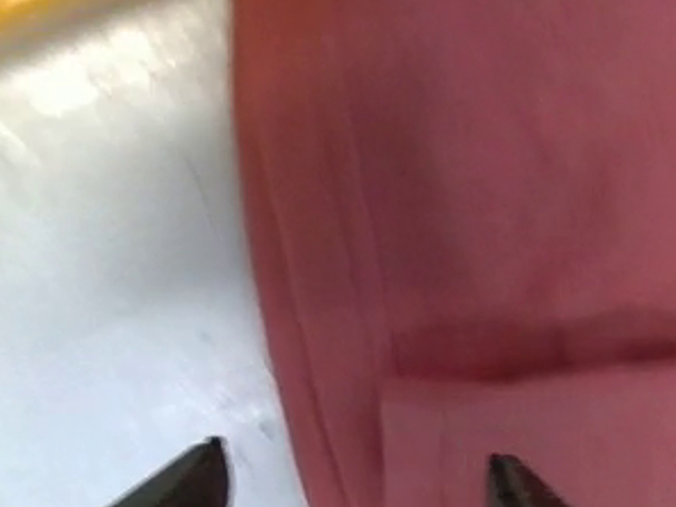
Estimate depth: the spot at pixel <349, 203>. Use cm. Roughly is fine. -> Approx. 20 centimetres.
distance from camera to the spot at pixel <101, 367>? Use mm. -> Approx. 205 millimetres.
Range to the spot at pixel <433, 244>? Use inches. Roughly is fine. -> Approx. 8 inches.
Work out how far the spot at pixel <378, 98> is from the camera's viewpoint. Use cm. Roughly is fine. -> Approx. 19 centimetres.
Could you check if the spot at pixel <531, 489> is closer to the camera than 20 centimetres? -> Yes.
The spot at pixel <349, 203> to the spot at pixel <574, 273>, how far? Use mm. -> Approx. 55 millimetres.
